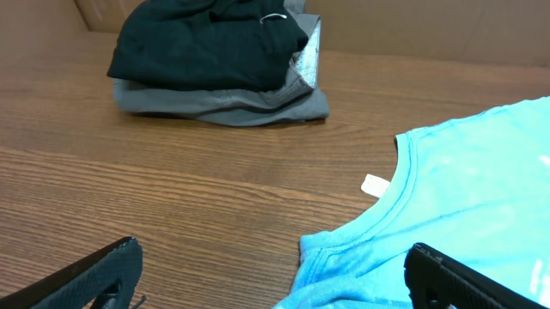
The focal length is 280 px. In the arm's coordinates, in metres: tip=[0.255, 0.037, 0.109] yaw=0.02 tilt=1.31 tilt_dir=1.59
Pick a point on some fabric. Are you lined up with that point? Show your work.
Fabric: at (195, 44)
Where the gripper would land if lowered vertically: below the picture
Gap right in the picture ≈ -0.095 m
Gap up in the picture ≈ 0.279 m
Picture right, in the arm's axes = (cos(yaw), sin(yaw)) = (cos(0.02), sin(0.02)) = (1.000, 0.020)
Picture up, in the arm's axes = (-sin(yaw), cos(yaw)) = (-0.020, 1.000)
Move = gap right × picture right + gap up × picture up = -0.095 × (1.000, 0.020) + 0.279 × (-0.020, 1.000) = (-0.101, 0.277) m
New position = tip + move = (0.255, 0.037) + (-0.101, 0.277) = (0.154, 0.314) m
Length of the move = √((-0.101)² + 0.277²) = 0.295 m
Lined up (within 0.02 m)? 0.295 ≥ 0.02, so no
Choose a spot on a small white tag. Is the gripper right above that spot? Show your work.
Small white tag: at (375, 184)
Where the gripper would land if lowered vertically: below the picture
Gap right in the picture ≈ 0.102 m
Gap up in the picture ≈ 0.144 m
Picture right, in the arm's axes = (cos(yaw), sin(yaw)) = (cos(0.02), sin(0.02)) = (1.000, 0.020)
Picture up, in the arm's axes = (-sin(yaw), cos(yaw)) = (-0.020, 1.000)
Move = gap right × picture right + gap up × picture up = 0.102 × (1.000, 0.020) + 0.144 × (-0.020, 1.000) = (0.099, 0.146) m
New position = tip + move = (0.255, 0.037) + (0.099, 0.146) = (0.354, 0.183) m
Length of the move = √(0.099² + 0.146²) = 0.176 m
Lined up (within 0.02 m)? 0.176 ≥ 0.02, so no
